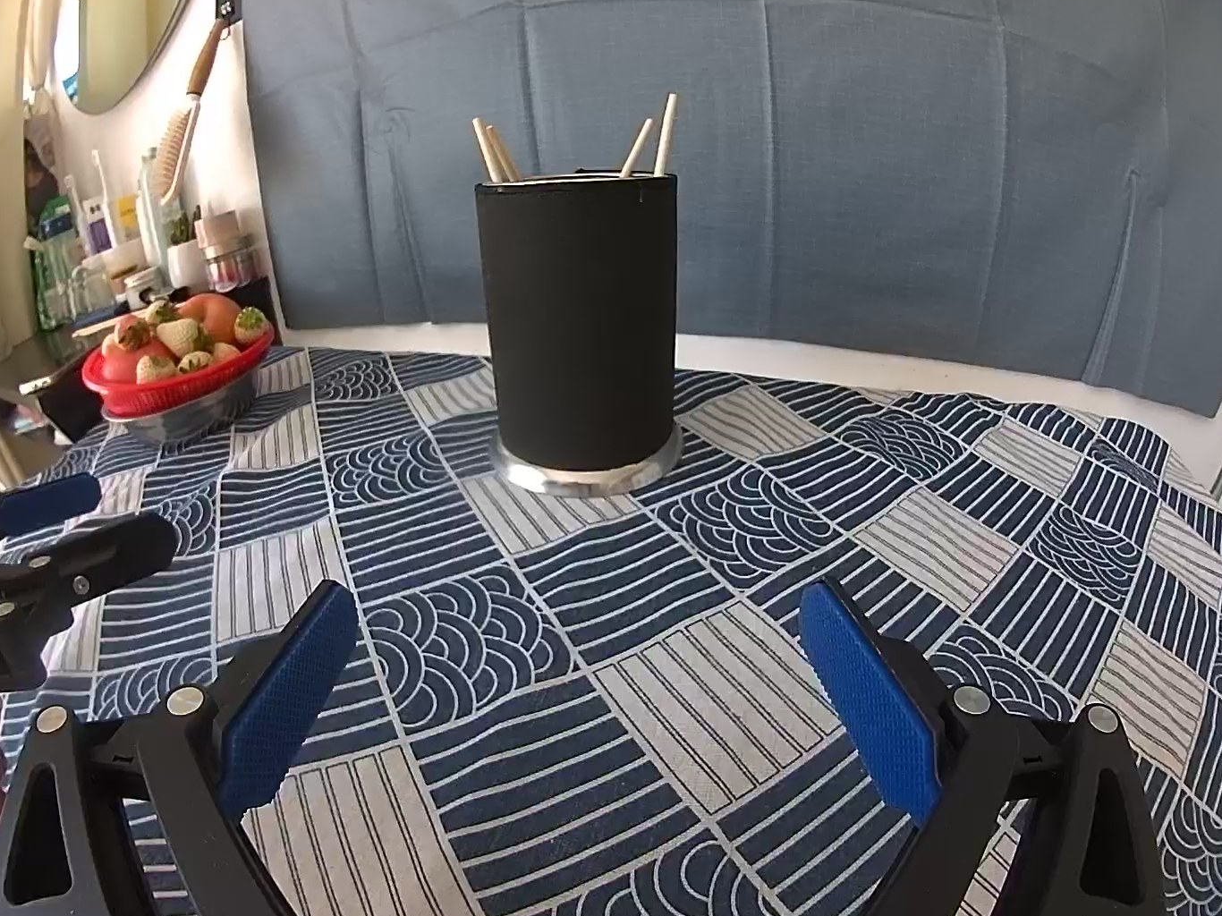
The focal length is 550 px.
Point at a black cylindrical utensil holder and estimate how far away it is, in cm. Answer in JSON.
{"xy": [580, 252], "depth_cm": 23.9}
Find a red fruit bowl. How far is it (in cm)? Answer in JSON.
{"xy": [167, 394], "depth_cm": 31.5}
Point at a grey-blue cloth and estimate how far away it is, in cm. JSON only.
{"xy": [953, 66], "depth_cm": 28.6}
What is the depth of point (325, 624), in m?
0.086
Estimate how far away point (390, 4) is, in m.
0.401
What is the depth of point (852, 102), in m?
0.335
